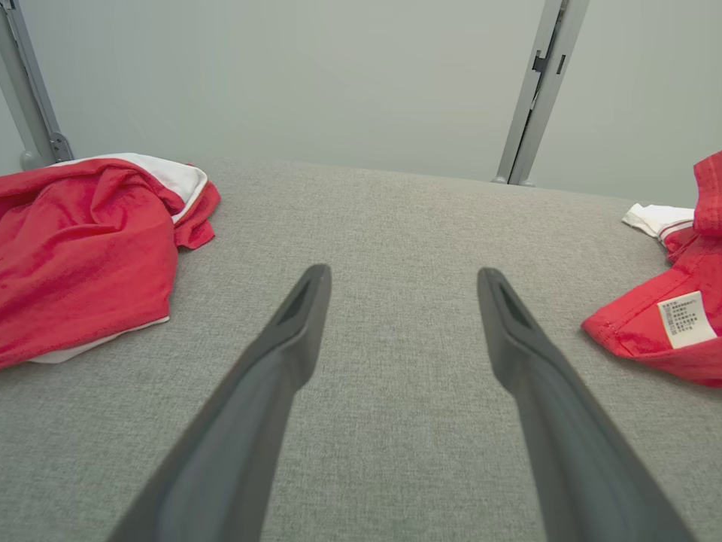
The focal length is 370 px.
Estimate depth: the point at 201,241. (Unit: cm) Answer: approx. 29.9 cm
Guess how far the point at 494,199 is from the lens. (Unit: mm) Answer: approx. 409 mm
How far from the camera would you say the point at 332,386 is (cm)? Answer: approx. 20.8 cm
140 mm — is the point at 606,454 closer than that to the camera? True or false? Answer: true
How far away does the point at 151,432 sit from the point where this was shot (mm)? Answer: approx. 186 mm
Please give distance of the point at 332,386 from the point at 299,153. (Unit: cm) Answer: approx. 69.0 cm
